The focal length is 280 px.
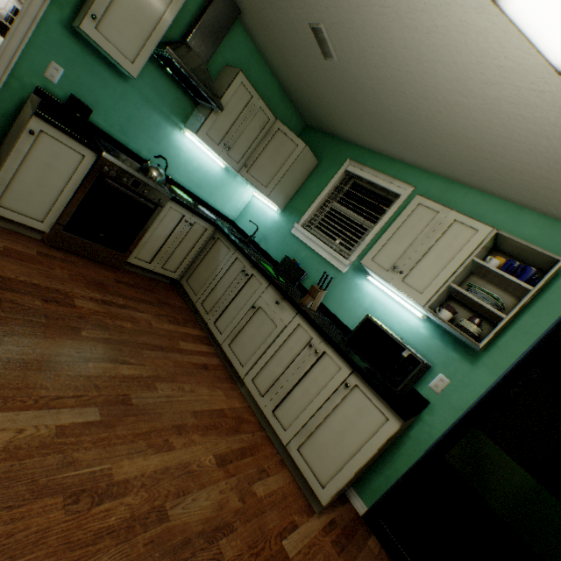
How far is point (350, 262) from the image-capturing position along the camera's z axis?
2691 millimetres

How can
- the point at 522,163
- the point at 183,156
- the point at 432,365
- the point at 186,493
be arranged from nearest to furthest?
1. the point at 186,493
2. the point at 522,163
3. the point at 432,365
4. the point at 183,156

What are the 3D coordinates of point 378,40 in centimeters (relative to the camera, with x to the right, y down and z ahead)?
(59, -145, 170)

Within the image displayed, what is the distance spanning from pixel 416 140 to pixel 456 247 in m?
0.97

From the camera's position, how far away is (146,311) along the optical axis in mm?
2408

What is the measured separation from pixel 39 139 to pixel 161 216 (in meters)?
0.96

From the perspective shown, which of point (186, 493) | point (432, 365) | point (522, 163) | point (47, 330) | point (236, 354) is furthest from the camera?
point (236, 354)

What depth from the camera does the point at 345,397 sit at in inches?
72.2

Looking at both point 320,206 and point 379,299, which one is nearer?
point 379,299

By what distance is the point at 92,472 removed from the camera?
115 cm

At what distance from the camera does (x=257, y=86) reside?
3.00 m

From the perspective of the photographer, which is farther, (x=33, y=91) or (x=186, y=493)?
(x=33, y=91)

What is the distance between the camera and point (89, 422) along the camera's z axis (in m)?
1.31

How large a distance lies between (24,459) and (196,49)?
2.98m

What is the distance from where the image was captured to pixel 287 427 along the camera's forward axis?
6.51ft

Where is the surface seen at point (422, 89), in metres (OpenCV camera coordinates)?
(0.91, -1.21, 1.79)

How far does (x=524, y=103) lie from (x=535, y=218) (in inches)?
38.1

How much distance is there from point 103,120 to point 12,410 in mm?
2343

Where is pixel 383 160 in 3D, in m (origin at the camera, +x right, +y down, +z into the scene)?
(1.04, -1.21, 2.84)

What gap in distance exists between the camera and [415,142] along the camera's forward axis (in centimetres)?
231

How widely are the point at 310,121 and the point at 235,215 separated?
1.48 meters

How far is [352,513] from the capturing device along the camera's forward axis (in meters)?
2.02

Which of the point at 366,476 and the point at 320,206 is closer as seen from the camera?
the point at 366,476
